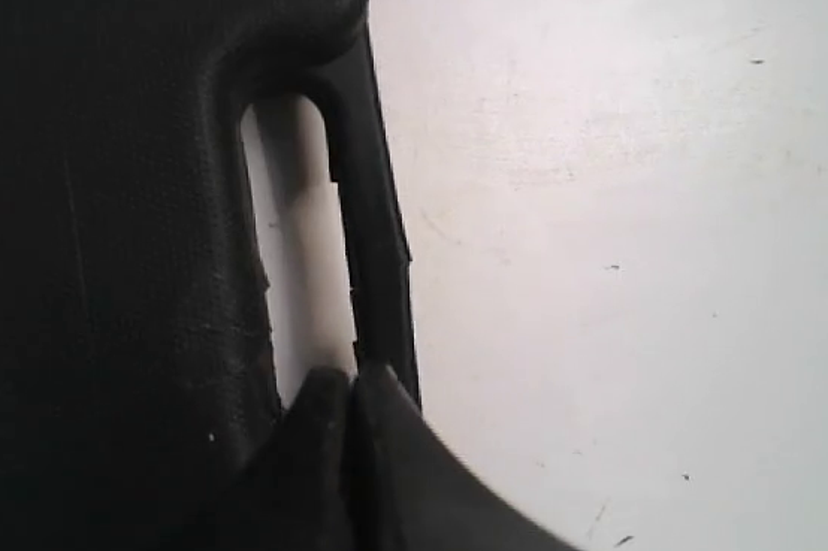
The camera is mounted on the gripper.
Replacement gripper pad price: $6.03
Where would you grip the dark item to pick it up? By the strip beside its slot
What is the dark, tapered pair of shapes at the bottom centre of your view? Those are the fingers of your gripper.
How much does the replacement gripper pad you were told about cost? The replacement gripper pad costs $6.03.
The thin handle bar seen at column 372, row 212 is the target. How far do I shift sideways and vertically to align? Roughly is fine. right by 0.00 m, up by 0.02 m
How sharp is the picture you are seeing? It is a bit soft and grainy, with little detail in the darkest areas.
